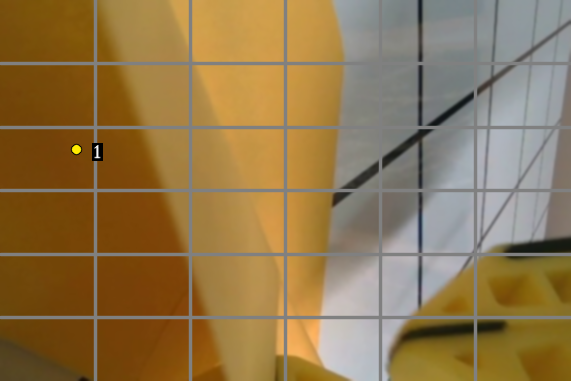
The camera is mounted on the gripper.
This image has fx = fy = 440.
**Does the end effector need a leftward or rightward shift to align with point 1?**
From what I can see, left.

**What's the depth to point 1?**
Point 1 sits about 0.061 m away.

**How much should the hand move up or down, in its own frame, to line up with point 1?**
A correction of 0.053 m up.

